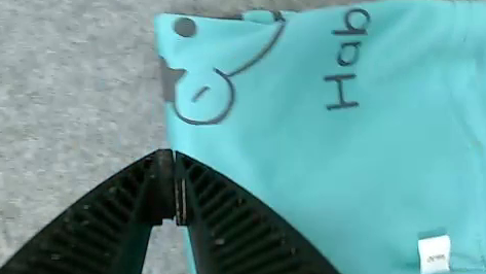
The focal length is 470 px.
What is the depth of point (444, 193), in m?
0.216
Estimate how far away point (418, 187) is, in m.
0.215
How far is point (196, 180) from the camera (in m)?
0.118
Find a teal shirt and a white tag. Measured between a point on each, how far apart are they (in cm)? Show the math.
Teal shirt: pixel (346, 152), depth ≈ 20.8 cm
White tag: pixel (435, 253), depth ≈ 21.3 cm
Difference in the image plane ≈ 6.2 cm
Depth difference = 21.3 − 20.8 = 0.5 cm
Distance = √(difference in the image plane² + depth difference²) = √(6.2² + 0.5²) = 6.2 cm
